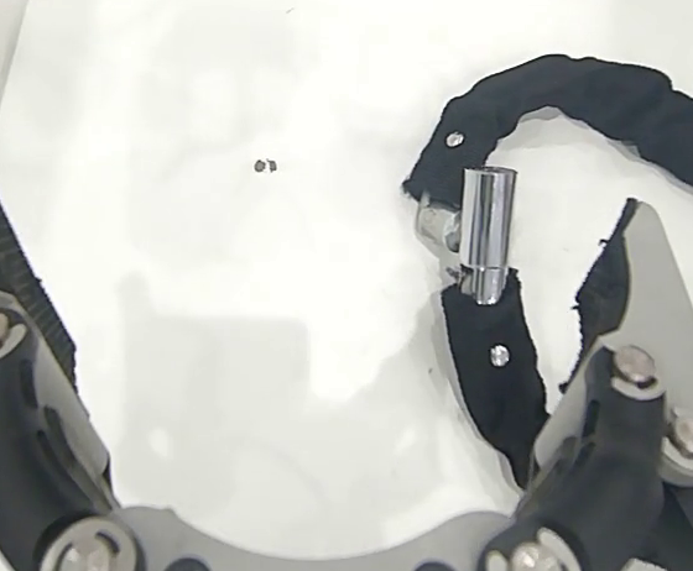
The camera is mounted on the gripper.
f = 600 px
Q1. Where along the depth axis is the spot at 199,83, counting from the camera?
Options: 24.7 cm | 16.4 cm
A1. 24.7 cm

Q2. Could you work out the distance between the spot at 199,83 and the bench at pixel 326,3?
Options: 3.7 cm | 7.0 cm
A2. 7.0 cm

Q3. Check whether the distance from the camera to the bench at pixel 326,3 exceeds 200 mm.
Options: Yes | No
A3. Yes

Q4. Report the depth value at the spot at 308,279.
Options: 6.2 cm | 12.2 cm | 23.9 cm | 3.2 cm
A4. 23.9 cm

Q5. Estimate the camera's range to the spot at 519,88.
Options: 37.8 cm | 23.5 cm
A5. 23.5 cm

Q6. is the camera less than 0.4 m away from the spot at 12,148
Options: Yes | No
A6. Yes

